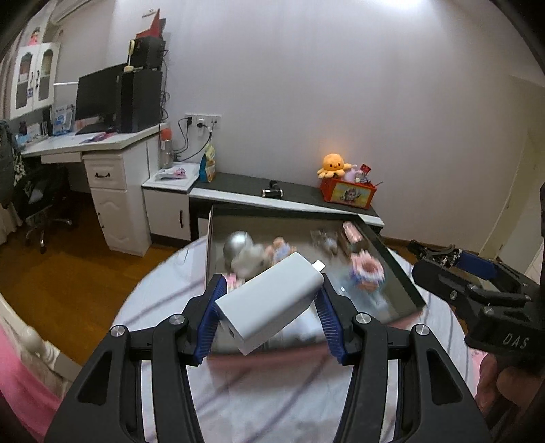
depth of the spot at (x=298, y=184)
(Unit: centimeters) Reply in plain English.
That's 142 centimetres.
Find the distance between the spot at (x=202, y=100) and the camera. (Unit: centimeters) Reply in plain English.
Approximately 112 centimetres.
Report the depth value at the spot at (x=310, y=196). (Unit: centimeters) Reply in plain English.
About 129 centimetres from the camera.
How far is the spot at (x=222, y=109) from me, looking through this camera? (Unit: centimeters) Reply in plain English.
Depth: 116 centimetres.
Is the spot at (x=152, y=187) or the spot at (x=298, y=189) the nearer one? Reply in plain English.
It's the spot at (x=152, y=187).
